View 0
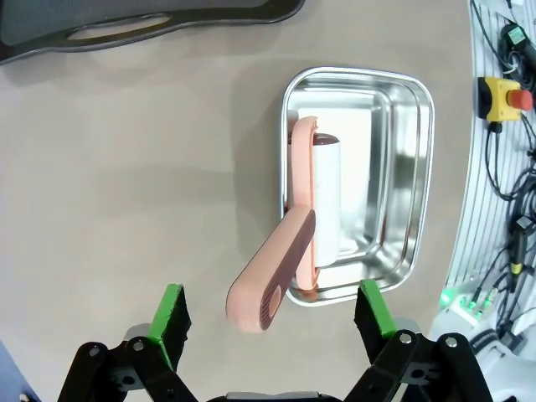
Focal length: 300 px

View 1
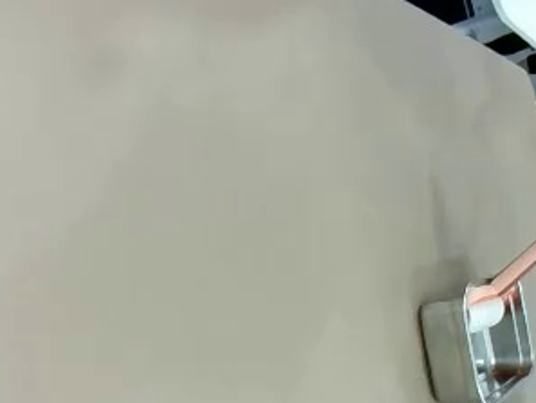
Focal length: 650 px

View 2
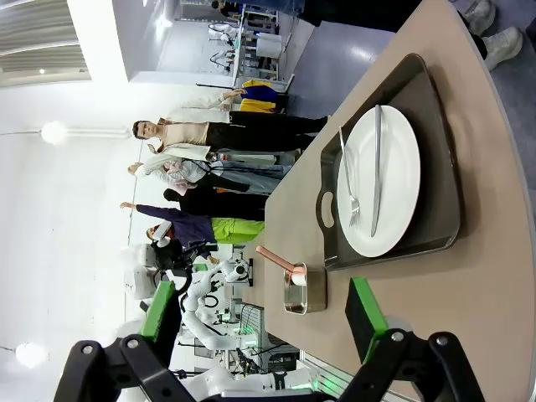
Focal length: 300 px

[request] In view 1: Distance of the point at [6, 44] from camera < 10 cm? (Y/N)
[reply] N.
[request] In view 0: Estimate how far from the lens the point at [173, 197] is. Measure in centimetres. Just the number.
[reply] 24.6
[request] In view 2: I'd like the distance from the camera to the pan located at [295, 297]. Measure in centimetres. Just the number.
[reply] 83.3
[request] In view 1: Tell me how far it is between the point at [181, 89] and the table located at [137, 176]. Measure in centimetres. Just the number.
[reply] 7.8
